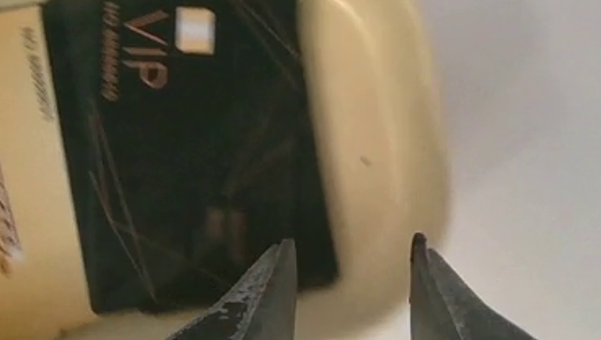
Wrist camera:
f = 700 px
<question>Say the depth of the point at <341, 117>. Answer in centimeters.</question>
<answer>About 19.4 cm</answer>
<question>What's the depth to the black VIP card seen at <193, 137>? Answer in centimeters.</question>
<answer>About 19.1 cm</answer>
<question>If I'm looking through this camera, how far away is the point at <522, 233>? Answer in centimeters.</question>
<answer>About 20.2 cm</answer>
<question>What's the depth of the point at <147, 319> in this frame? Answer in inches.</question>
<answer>About 7.6 in</answer>
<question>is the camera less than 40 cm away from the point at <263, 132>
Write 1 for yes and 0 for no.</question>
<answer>1</answer>
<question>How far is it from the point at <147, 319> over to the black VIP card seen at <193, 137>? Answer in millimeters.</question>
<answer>About 51 mm</answer>
